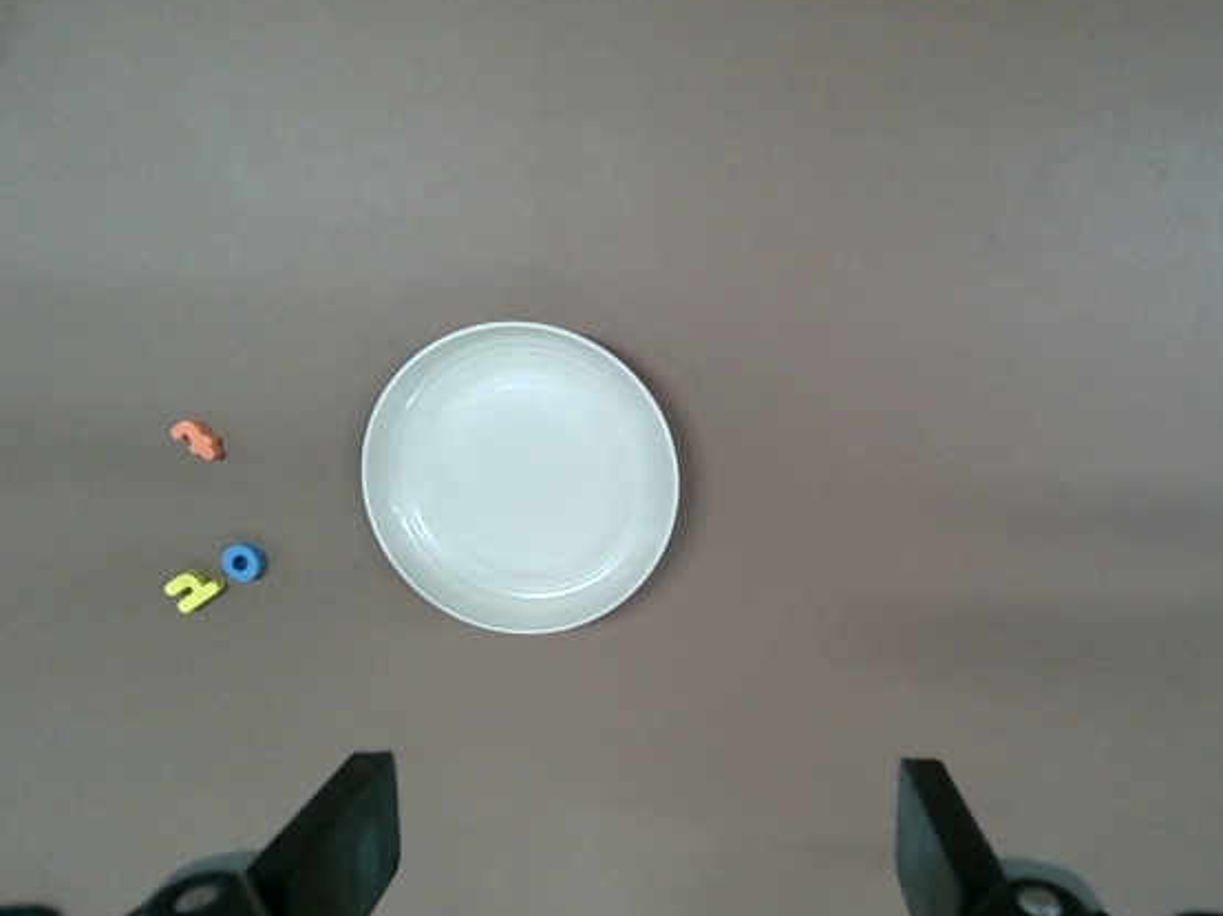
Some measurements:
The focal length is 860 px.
depth of the beige plate
(1) 0.817 m (2) 0.552 m
(2) 0.552 m
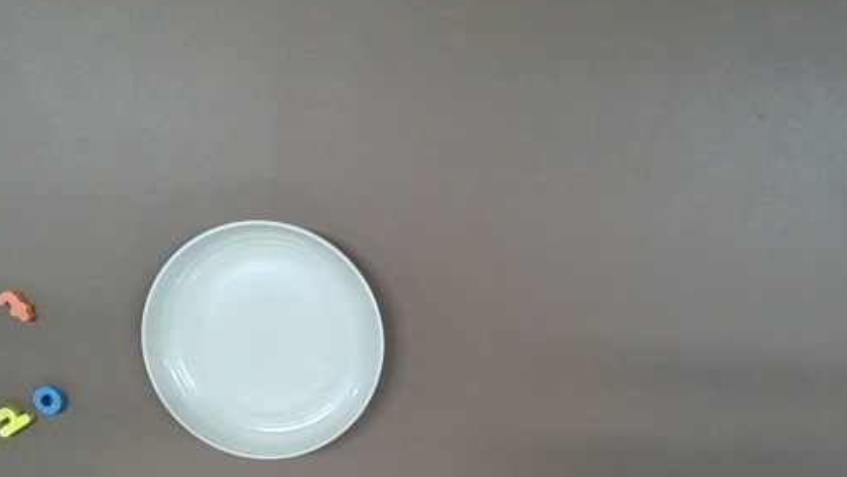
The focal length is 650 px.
depth of the beige plate
(1) 1.136 m (2) 0.550 m (3) 4.847 m (4) 2.347 m
(2) 0.550 m
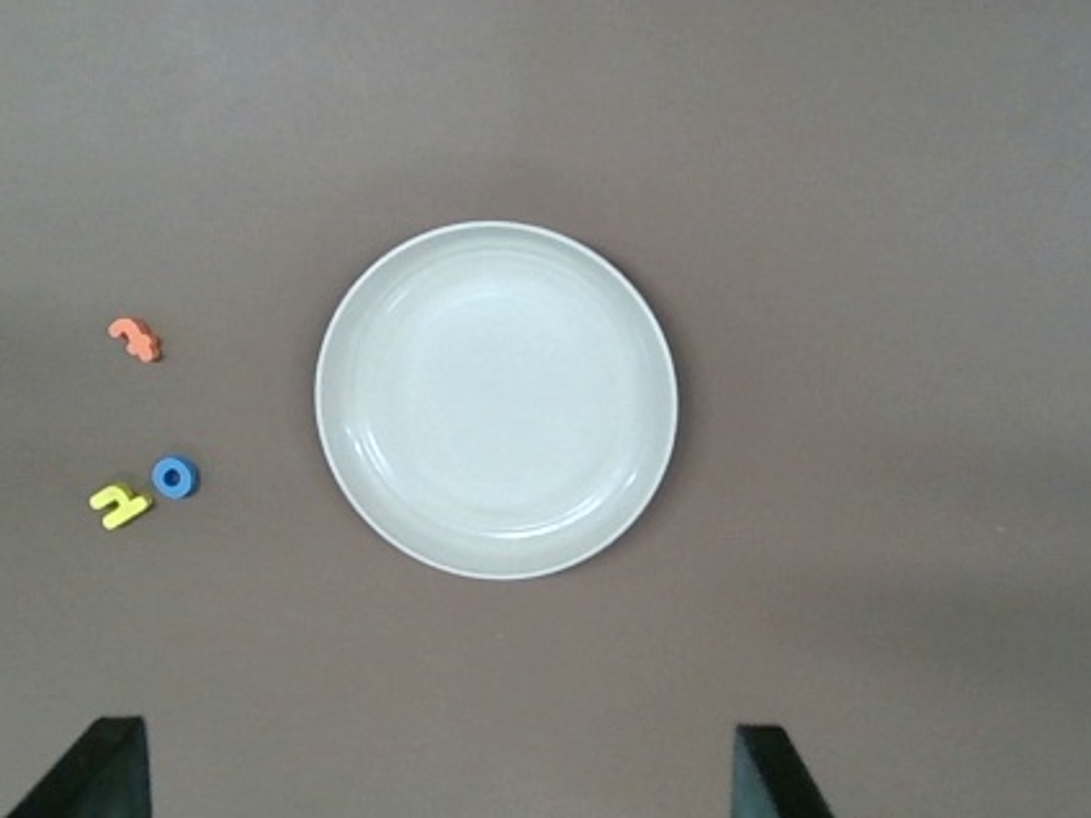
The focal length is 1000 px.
depth of the beige plate
(1) 0.562 m (2) 0.300 m (3) 0.160 m
(1) 0.562 m
